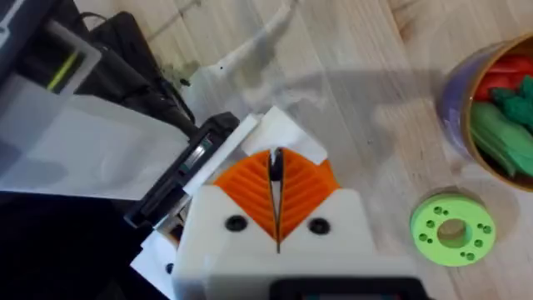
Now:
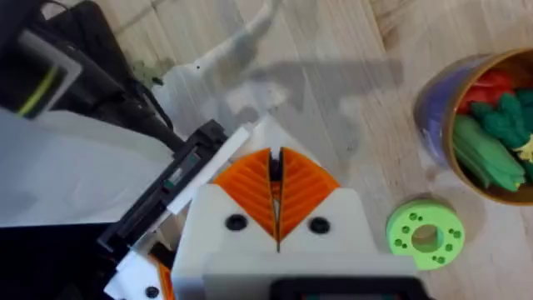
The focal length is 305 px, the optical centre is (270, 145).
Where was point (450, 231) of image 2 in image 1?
[478, 226]
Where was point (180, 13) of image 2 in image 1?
[204, 19]
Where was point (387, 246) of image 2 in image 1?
[412, 240]
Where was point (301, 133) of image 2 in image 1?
[320, 128]
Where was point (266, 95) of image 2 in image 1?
[286, 92]
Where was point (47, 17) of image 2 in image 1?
[89, 28]
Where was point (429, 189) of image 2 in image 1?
[455, 182]
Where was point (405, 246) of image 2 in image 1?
[430, 241]
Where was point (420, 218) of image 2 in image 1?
[446, 212]
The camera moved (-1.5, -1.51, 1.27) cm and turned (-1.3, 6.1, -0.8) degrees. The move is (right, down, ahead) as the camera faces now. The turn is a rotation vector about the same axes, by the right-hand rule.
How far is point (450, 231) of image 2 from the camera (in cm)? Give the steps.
Match in image 1: (478, 226)
Lens distortion: small
Corrected for the turn = (478, 226) rotated by (1.3, -6.1, 0.8) degrees = (432, 216)
Shift in x = 432 - 450 = -18 px
Pixels from centre = 432 - 270 = 162 px
Depth = (focal length * move right - pixels from centre * move ahead) / shift = (305 * (-1.5) - 162 * 1.27) / (-18) = (-457.5 - 205.74) / (-18) = -663.24 / (-18) = 36.8 cm
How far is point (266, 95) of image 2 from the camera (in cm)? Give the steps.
Match in image 1: (286, 92)
Lens distortion: small
Corrected for the turn = (286, 92) rotated by (1.3, -6.1, 0.8) degrees = (254, 85)
Shift in x = 254 - 266 = -12 px
Pixels from centre = 254 - 270 = -16 px
Depth = (focal length * move right - pixels from centre * move ahead) / shift = (305 * (-1.5) - (-16) * 1.27) / (-12) = (-457.5 - (-20.32)) / (-12) = -437.18 / (-12) = 36.4 cm
